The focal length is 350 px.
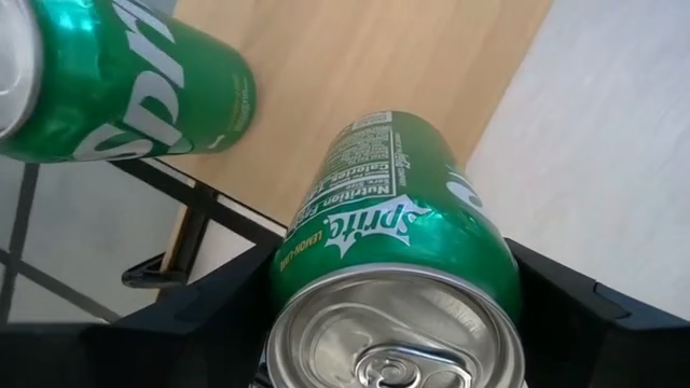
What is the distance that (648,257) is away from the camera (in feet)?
0.829

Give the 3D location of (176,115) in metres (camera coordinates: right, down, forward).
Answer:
(-0.075, -0.036, 0.151)

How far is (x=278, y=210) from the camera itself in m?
0.227

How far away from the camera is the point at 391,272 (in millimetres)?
69

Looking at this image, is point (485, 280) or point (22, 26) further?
point (22, 26)

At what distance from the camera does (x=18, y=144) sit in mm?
109

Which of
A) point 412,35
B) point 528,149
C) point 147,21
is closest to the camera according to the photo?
point 147,21

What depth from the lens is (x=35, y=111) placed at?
0.339 feet

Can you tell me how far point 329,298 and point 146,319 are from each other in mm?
34

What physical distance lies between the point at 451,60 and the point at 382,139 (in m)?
0.100

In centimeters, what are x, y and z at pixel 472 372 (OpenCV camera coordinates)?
(2.9, 4.0, 7.9)

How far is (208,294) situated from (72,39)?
92mm

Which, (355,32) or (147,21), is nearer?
(147,21)

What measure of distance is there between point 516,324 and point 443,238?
0.027m

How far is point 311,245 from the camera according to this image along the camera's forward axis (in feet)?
0.261

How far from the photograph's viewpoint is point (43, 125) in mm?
107

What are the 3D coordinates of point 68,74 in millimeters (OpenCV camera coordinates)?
(-84, -37, 104)

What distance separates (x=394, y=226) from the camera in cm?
7.6

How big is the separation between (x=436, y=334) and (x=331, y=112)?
0.157m

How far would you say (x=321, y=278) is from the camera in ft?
0.234

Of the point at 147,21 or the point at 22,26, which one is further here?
the point at 147,21

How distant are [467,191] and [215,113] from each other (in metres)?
0.136

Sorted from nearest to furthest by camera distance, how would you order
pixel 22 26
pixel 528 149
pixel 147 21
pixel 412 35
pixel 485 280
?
1. pixel 485 280
2. pixel 22 26
3. pixel 147 21
4. pixel 412 35
5. pixel 528 149
